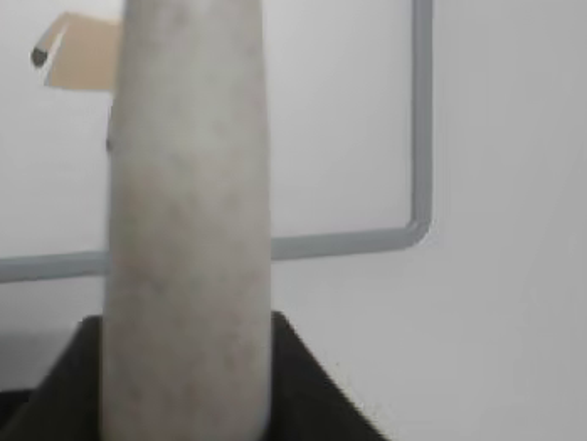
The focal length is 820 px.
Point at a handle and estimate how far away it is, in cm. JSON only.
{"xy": [187, 172], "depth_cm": 8.7}
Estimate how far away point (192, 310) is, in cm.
8.7
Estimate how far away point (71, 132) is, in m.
0.28
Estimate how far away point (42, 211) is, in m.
0.28
